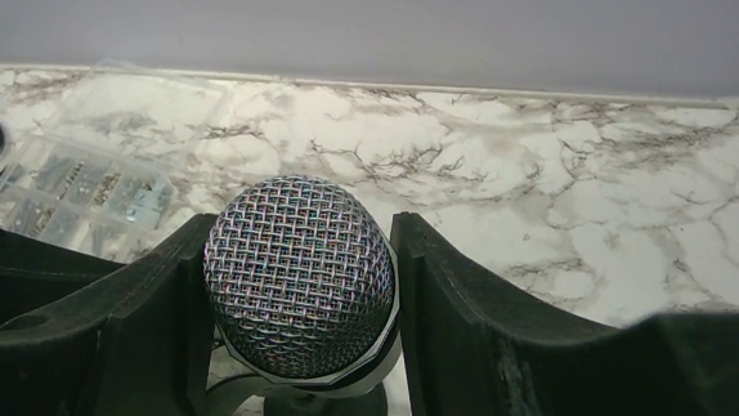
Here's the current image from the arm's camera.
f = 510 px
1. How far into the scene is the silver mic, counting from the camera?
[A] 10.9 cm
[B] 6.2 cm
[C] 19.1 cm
A
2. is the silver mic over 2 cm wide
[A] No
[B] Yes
B
